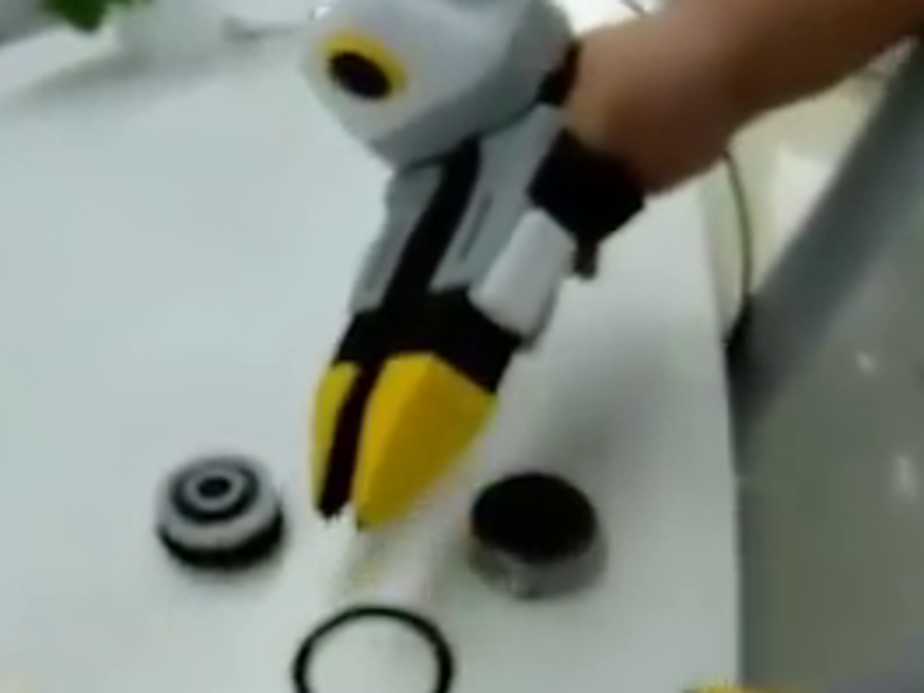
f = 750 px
If I'm looking through this camera, how far away is the wheel near (x=222, y=516) (metres)? Round it.
Answer: 0.23
Measured side to side, is the wheel near (x=222, y=516) larger than 0.08 m?
Answer: nope
